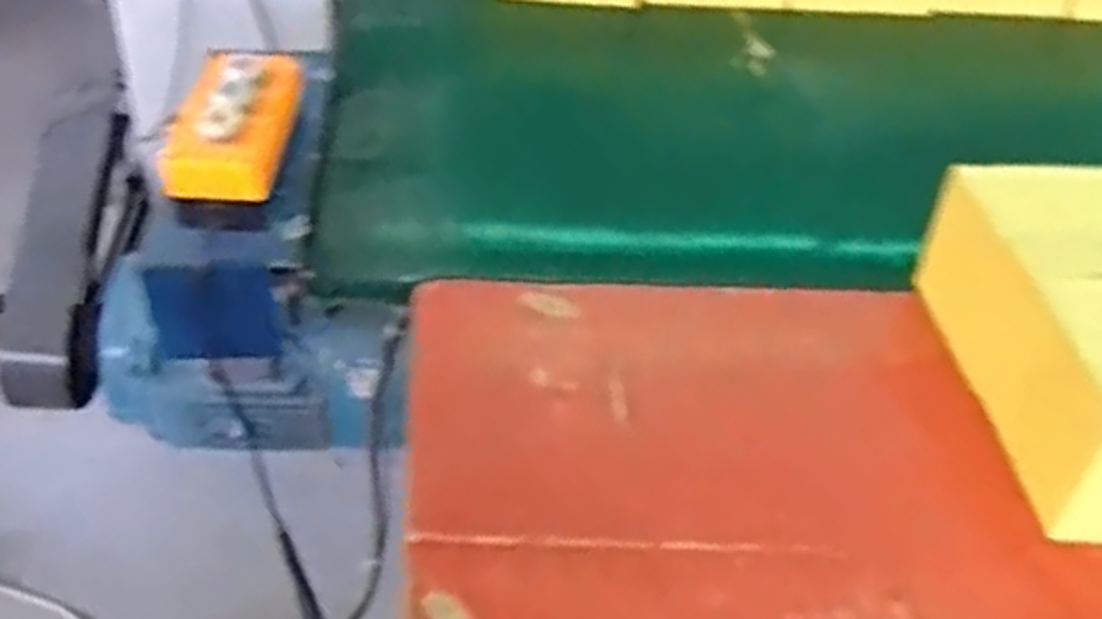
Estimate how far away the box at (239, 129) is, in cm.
80.7
